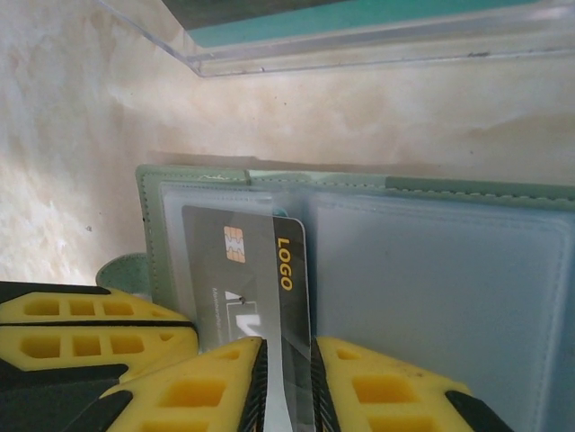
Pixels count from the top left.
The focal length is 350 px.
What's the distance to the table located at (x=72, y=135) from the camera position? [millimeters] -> approximately 181 millimeters
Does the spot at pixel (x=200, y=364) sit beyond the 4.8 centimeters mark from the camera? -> yes
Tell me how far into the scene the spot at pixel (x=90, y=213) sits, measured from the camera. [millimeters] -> approximately 186 millimeters
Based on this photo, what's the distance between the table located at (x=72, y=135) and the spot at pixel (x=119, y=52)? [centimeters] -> approximately 6 centimeters
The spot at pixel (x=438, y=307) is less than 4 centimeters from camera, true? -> no
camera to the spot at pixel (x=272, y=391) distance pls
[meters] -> approximately 0.12 meters
